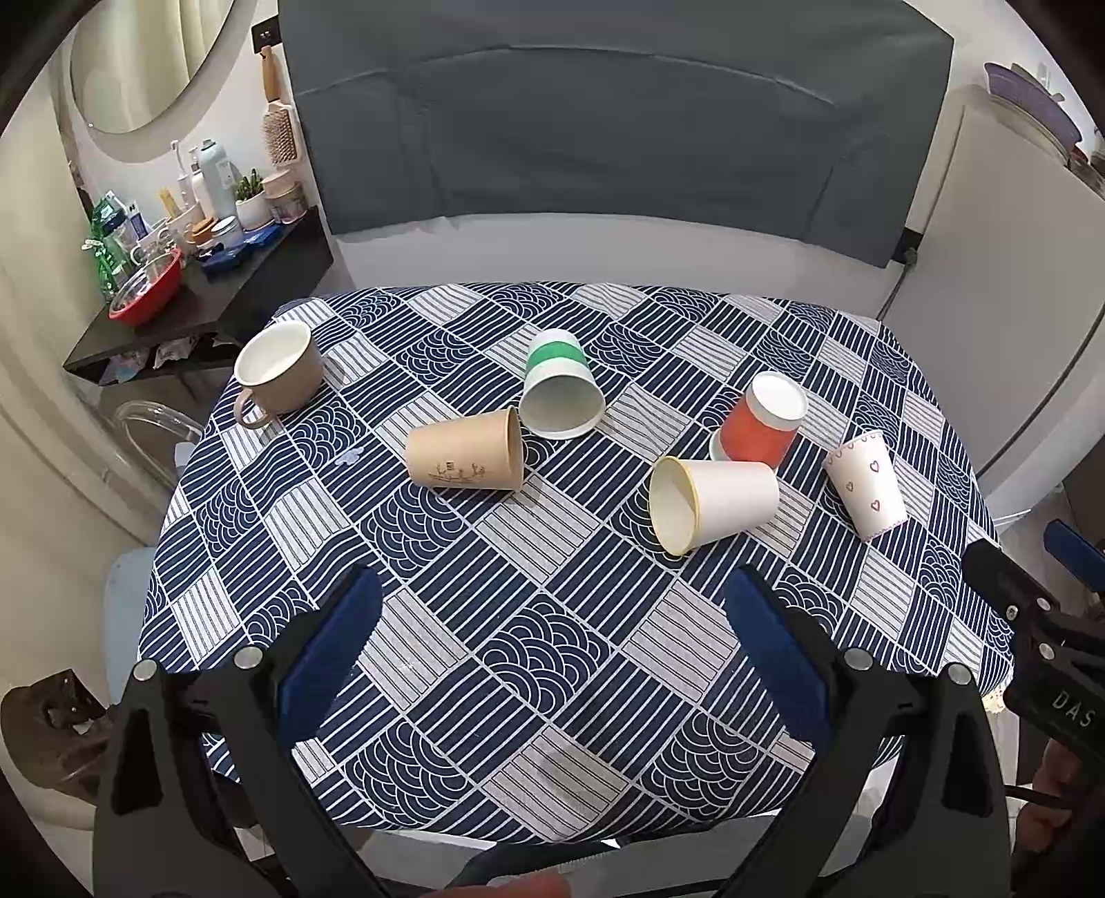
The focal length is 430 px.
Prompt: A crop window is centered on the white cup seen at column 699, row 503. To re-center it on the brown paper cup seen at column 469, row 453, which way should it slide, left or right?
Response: Left.

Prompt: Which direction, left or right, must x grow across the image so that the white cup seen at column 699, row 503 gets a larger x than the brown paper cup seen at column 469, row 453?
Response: Right.

